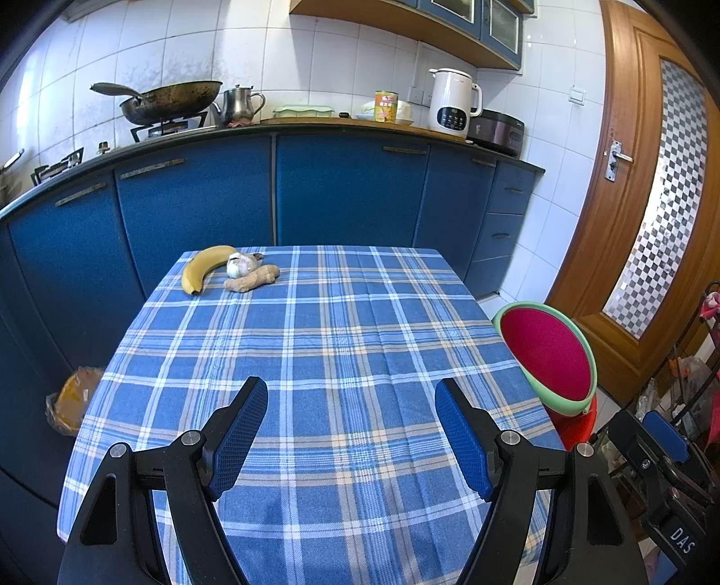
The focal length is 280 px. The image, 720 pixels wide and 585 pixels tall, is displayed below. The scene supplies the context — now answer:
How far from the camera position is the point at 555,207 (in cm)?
103.3

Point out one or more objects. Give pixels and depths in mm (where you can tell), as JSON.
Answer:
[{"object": "blue plaid tablecloth", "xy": [342, 360], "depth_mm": 318}, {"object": "yellow bag", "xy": [74, 401]}, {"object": "garlic bulb", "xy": [241, 264], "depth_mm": 421}, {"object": "wok", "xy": [171, 101], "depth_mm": 450}, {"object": "wooden door", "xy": [653, 203]}, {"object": "yellow banana", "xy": [205, 267], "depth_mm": 429}]

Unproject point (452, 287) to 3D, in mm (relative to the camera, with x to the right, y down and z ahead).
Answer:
(175, -36, 470)

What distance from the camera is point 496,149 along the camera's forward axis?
3.437ft

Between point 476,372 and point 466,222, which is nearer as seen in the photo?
point 476,372

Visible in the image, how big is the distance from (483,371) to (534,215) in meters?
1.265

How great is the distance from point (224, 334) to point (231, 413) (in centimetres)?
27.9

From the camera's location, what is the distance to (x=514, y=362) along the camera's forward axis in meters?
0.331

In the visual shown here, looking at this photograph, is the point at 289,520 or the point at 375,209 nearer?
the point at 289,520

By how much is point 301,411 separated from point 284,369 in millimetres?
58

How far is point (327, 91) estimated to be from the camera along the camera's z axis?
0.904m

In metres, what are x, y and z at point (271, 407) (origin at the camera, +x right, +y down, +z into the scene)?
(-0.083, 0.101, 0.257)

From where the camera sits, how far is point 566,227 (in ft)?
3.324

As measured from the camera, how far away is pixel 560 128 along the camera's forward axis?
2.744 ft

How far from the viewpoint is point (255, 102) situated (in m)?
0.748

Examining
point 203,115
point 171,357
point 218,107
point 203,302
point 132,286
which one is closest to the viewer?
point 171,357

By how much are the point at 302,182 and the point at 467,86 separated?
77.9cm

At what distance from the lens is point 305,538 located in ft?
0.522
